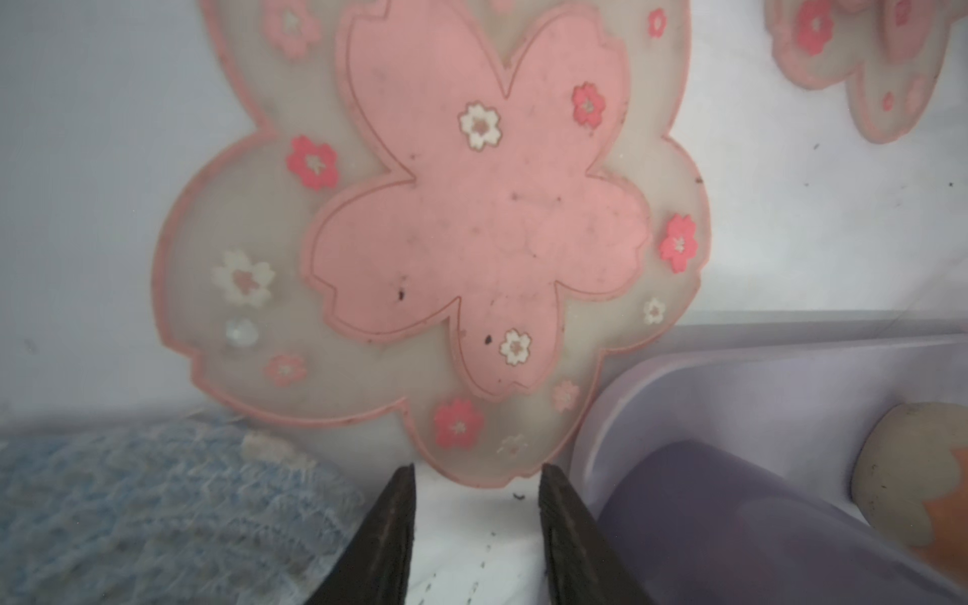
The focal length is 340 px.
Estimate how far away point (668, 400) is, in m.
0.126
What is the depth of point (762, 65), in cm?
11.3
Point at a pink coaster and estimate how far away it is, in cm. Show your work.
Pixel: (448, 232)
Opposite edges: (159, 243), (709, 243)
Apparent span = 709 - 159 = 550 px
Physical span ≈ 15.5 cm
Distance from the camera = focal length × physical span / apparent span = 340 × 15.5 / 550 = 9.6 cm
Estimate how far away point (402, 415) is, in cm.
9.3
